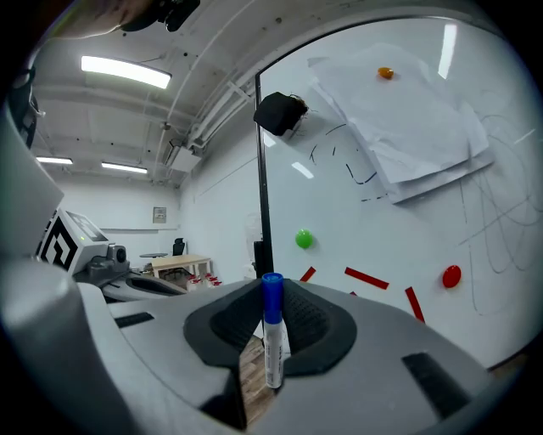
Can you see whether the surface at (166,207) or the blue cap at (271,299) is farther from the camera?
the surface at (166,207)
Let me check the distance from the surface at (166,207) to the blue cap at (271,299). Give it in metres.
5.05m
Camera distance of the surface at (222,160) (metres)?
2.15m
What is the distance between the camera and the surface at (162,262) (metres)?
1.82m
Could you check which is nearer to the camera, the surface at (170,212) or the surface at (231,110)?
the surface at (231,110)
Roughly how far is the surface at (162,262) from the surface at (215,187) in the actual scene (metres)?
1.70m
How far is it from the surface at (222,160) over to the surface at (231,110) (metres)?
0.93m
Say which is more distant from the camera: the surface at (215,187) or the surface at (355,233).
the surface at (215,187)
